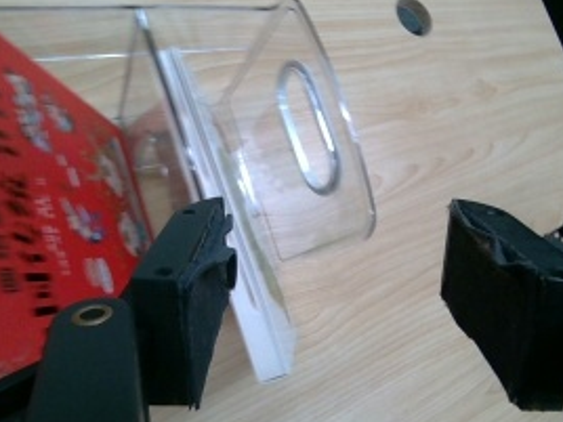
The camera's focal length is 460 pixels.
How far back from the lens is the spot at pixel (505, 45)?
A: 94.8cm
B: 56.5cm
B
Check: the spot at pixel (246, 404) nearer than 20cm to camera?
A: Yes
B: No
B
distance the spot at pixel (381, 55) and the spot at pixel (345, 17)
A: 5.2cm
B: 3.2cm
A
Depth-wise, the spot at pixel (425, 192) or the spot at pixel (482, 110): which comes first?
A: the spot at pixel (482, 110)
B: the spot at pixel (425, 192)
B
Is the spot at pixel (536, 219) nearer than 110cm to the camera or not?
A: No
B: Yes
B
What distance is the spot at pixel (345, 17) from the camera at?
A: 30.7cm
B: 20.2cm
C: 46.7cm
C
